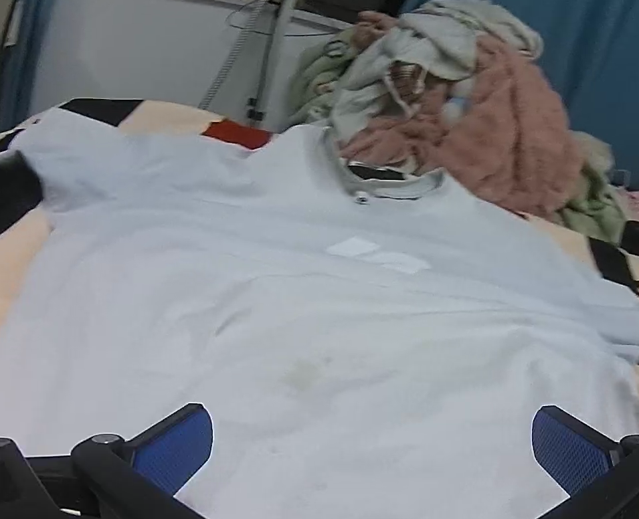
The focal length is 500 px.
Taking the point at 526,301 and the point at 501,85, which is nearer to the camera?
the point at 526,301

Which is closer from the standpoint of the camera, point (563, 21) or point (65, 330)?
point (65, 330)

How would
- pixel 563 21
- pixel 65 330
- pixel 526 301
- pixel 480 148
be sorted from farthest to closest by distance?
pixel 563 21, pixel 480 148, pixel 526 301, pixel 65 330

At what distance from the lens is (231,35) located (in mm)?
1629

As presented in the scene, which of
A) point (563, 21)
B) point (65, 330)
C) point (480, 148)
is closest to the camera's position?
point (65, 330)

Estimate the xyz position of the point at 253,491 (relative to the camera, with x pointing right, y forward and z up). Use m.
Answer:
(-0.034, 0.219, -0.110)

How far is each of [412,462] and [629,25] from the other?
2.02 meters

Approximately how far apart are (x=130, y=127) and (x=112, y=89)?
129.9cm

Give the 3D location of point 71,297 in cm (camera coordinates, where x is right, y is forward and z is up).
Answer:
(-16.5, 29.9, -2.2)

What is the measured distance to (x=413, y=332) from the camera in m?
0.38

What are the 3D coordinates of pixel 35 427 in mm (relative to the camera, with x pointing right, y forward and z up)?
(-143, 208, -79)

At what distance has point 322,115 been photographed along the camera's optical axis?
4.630ft

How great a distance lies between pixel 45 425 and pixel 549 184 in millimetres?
1328

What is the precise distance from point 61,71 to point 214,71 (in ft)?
2.02

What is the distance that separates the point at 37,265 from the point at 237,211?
21.3 cm

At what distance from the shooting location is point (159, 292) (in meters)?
0.33

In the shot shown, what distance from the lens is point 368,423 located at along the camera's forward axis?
0.28 meters

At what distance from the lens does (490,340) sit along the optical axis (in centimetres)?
39.4

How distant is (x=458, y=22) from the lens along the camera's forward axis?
1.29m

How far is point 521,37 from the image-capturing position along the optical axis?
4.233 feet

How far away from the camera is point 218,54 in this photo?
165.2cm

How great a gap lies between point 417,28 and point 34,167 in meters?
1.16

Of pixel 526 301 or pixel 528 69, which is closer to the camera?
pixel 526 301
